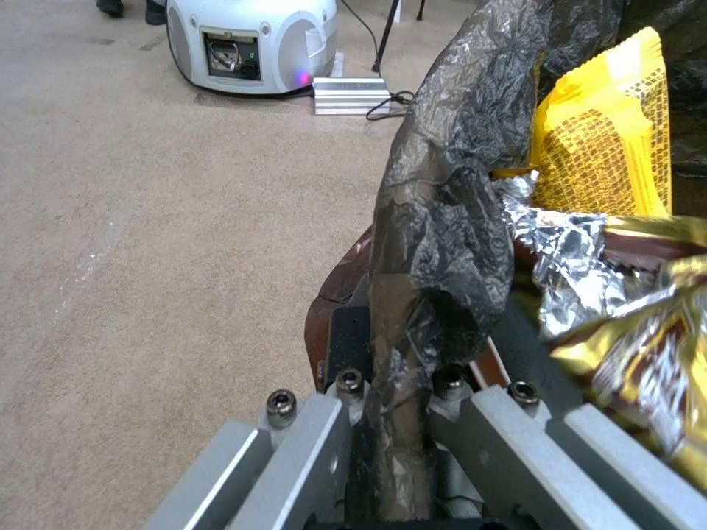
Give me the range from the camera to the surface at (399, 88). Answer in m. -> The camera is 1.228 metres from the surface at (399, 88).
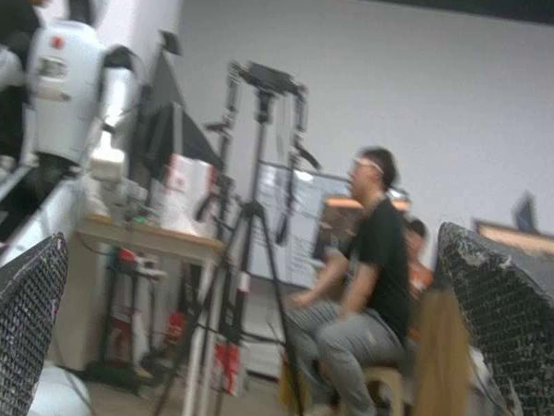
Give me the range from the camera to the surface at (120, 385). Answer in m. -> The camera is 2.234 metres from the surface at (120, 385).
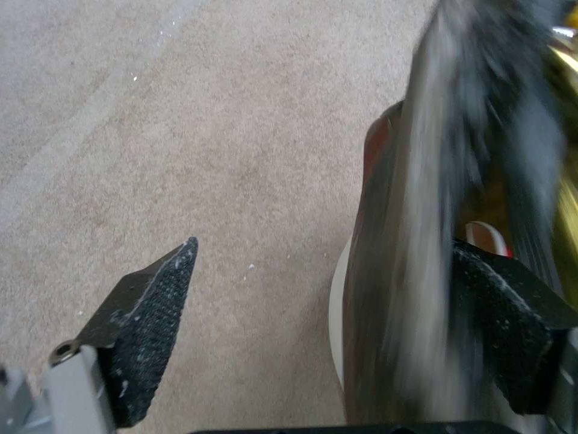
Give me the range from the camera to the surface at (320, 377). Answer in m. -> The camera is 0.330 metres from the surface at (320, 377).
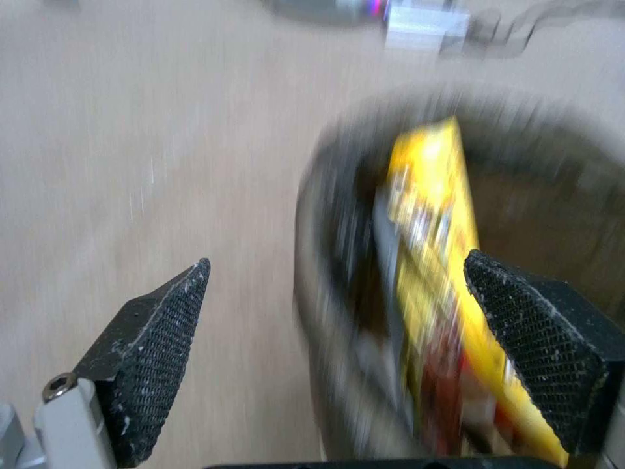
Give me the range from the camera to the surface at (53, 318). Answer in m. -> The camera is 0.360 metres from the surface at (53, 318).
